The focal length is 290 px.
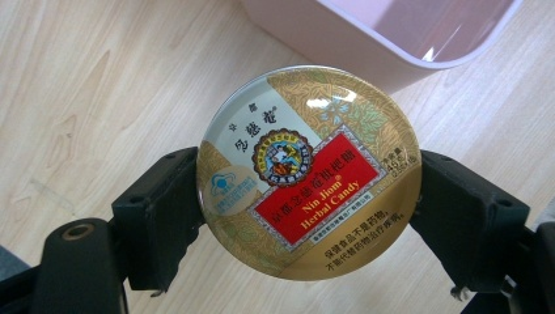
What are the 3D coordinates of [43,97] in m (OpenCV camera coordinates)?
(-0.234, -0.060, 0.282)

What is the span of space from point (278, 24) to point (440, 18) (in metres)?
0.14

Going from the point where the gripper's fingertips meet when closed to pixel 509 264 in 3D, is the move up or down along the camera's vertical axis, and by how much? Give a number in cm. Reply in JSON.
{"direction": "down", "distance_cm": 1.8}

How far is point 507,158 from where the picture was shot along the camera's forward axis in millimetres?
237

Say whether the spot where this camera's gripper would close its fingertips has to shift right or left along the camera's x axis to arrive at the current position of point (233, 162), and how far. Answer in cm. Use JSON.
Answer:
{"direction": "left", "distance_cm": 2.2}

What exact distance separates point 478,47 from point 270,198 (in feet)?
0.36

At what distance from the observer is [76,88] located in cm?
27.7

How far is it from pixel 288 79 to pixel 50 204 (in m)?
0.33

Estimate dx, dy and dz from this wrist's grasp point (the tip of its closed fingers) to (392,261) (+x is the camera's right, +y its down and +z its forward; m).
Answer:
(0.093, 0.086, 0.141)

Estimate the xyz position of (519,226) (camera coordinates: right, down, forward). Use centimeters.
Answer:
(5.4, 1.6, 6.4)

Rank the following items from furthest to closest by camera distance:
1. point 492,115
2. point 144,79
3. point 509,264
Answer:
1. point 144,79
2. point 492,115
3. point 509,264

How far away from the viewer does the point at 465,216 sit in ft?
0.23

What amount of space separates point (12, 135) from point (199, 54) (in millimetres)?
215

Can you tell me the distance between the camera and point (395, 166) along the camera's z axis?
0.08 m

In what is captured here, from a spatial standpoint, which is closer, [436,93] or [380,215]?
[380,215]

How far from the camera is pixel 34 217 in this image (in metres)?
0.29

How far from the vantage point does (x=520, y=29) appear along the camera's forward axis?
229mm

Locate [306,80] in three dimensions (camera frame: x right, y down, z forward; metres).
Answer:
(0.008, -0.021, 0.077)

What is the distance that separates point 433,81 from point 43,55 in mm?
368

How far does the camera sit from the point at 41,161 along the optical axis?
28.8cm

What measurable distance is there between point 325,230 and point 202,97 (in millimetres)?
211

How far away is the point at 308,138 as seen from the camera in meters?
0.08

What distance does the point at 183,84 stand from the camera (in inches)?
10.42

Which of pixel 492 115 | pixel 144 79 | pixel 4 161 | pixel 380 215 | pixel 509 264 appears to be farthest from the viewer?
pixel 4 161

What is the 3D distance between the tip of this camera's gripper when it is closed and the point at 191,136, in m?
0.18

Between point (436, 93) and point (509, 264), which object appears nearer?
point (509, 264)

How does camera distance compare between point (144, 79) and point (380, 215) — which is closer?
point (380, 215)
